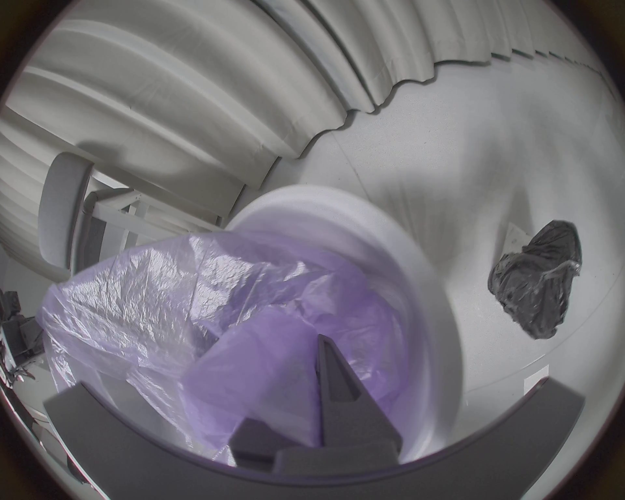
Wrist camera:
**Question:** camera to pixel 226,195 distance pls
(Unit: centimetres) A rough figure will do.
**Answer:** 67

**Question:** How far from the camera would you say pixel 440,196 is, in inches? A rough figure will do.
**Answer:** 10

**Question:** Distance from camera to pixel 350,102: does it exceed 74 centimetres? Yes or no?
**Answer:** No

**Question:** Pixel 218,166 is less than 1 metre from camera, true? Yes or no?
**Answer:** Yes

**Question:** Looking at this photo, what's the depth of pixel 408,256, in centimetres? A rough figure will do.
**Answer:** 6

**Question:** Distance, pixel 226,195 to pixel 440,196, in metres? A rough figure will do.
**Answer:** 0.75

